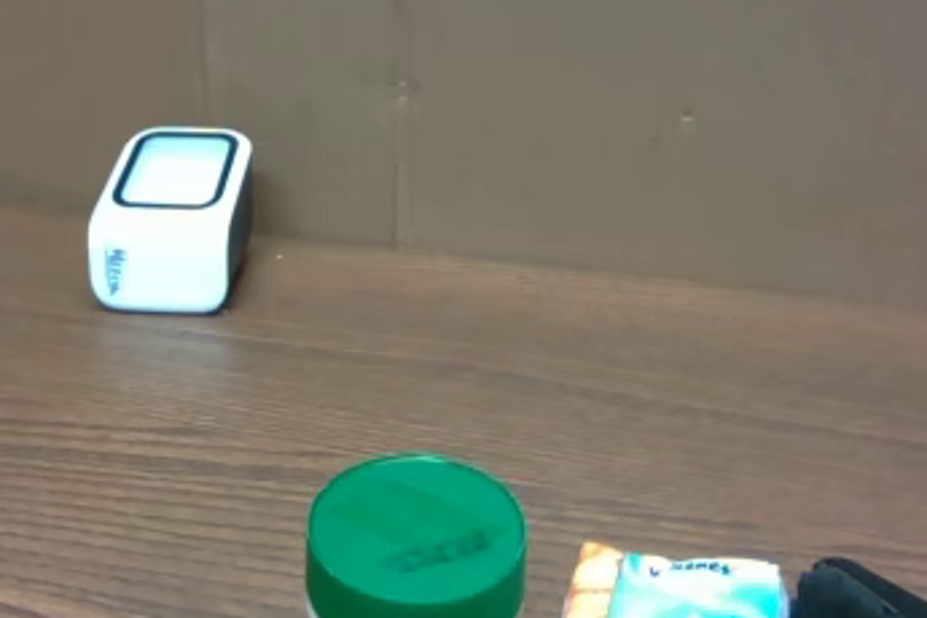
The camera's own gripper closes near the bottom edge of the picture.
is the green lid left of the jaws
[A] Yes [B] No
-> B
Going 6 centimetres along the direction the fingers point: short of the green lid still?
[A] Yes [B] No
-> A
